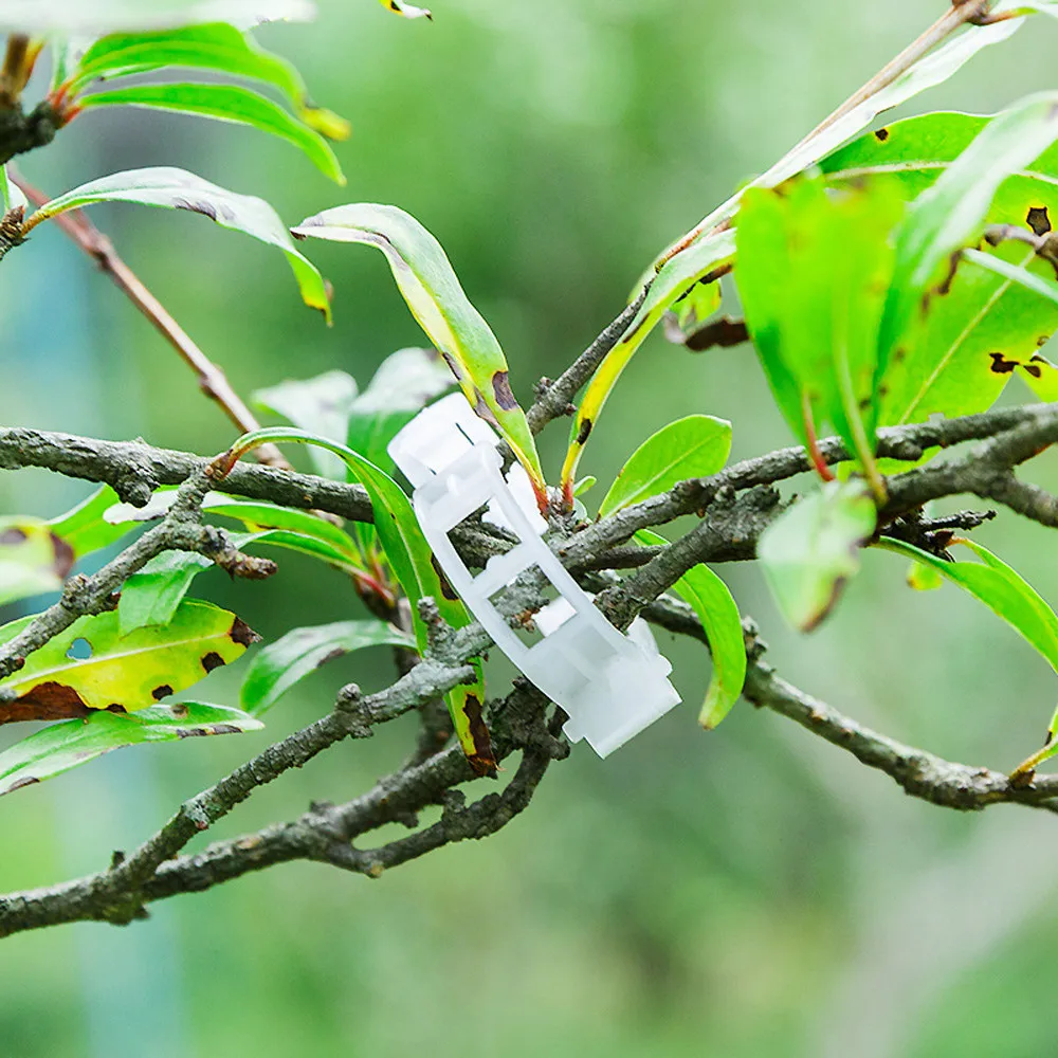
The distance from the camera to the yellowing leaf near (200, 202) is 14cm.
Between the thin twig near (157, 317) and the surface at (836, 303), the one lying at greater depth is the thin twig near (157, 317).
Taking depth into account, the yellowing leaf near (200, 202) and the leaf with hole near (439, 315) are 2cm apart.
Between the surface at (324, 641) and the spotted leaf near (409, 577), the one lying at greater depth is the surface at (324, 641).
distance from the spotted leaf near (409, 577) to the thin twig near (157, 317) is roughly 6cm
